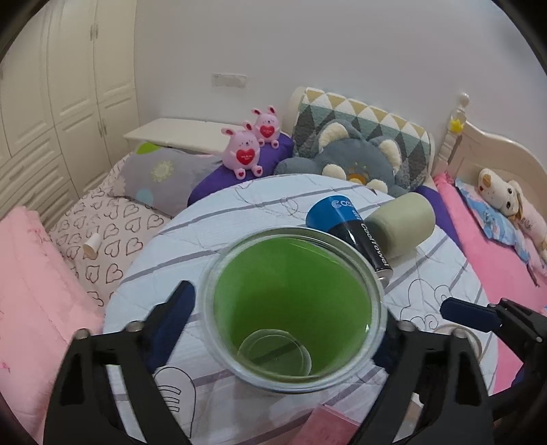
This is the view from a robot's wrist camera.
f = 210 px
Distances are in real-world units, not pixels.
The distance of pixel column 205, row 103 from pixel column 409, row 266 is about 55.1 inches.
Measured from the camera, the farther of pixel column 141, row 280 and pixel column 222, row 213 is pixel column 222, row 213.
Between pixel column 311, row 183 and pixel column 409, row 266, the one that lies farther from the camera is pixel column 311, row 183.
